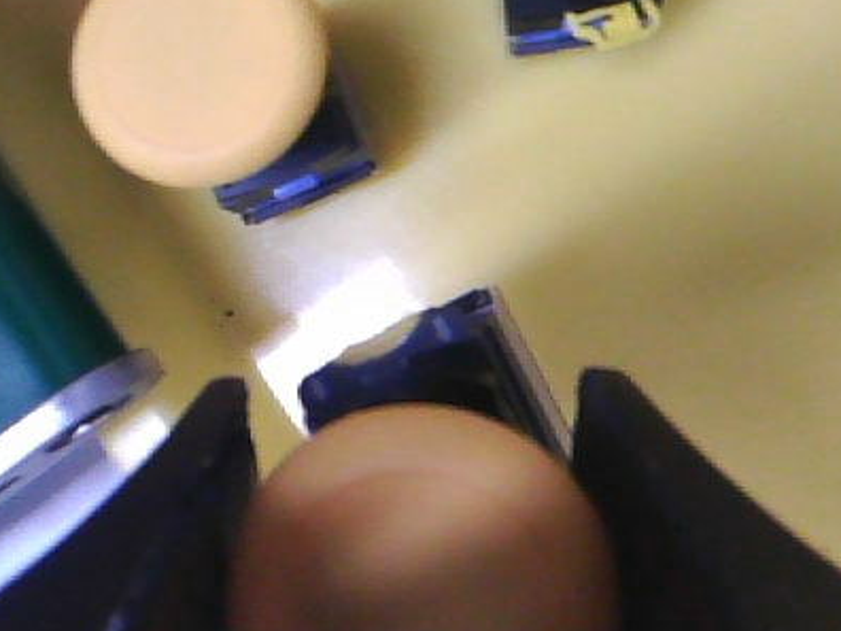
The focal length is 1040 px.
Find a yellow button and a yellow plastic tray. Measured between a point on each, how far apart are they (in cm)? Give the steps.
Yellow button: at (198, 66), depth ≈ 15.5 cm
Yellow plastic tray: at (808, 207), depth ≈ 21.9 cm
Gap in the image plane ≈ 11.7 cm
Depth gap = 21.9 - 15.5 = 6.4 cm
Distance = √(gap in the image plane² + depth gap²) = √(11.7² + 6.4²) = 13.3 cm
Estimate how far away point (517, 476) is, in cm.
9.4
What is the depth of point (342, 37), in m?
0.23
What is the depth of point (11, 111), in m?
0.21
